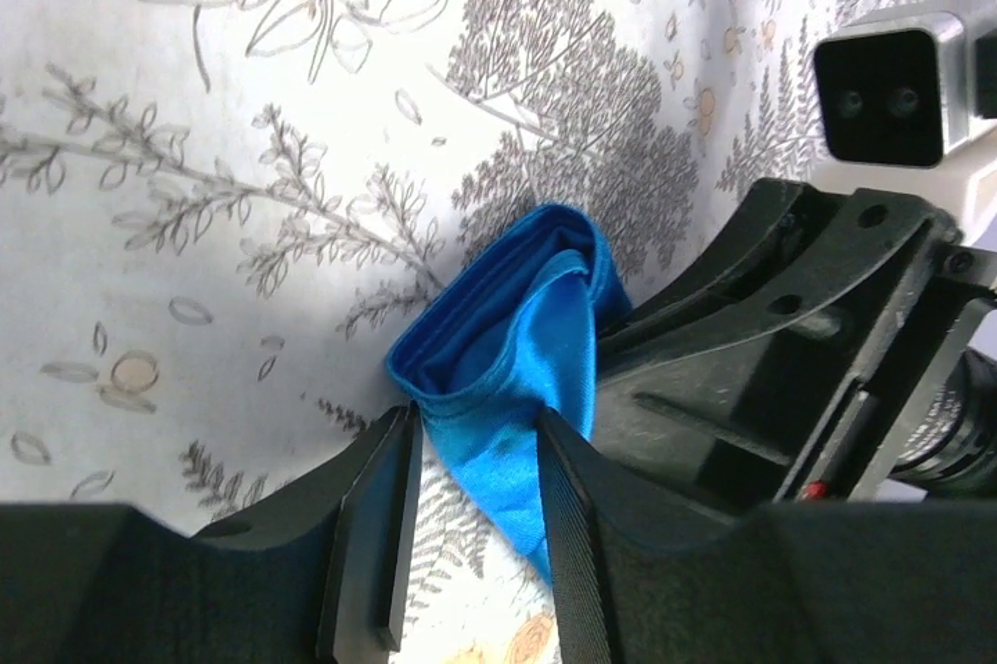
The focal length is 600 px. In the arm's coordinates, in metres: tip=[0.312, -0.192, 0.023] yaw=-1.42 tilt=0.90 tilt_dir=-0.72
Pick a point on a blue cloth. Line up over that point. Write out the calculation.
Blue cloth: pixel (489, 360)
Where the gripper would land: (473, 413)
Offset right in the image ≈ 0.003 m
Offset up in the image ≈ 0.014 m
Image right, in the arm's axes = (cos(yaw), sin(yaw)) = (cos(-1.42), sin(-1.42)) = (0.150, -0.989)
Image up, in the arm's axes = (-sin(yaw), cos(yaw)) = (0.989, 0.150)
Move = offset right × image right + offset up × image up = 0.003 × (0.150, -0.989) + 0.014 × (0.989, 0.150) = (0.014, -0.001) m
Target = tip + move = (0.312, -0.192) + (0.014, -0.001) = (0.326, -0.193) m
Length of the move = √(0.014² + (-0.001)²) = 0.014 m
Lined up already (within 0.02 m)? 0.014 < 0.02, so yes
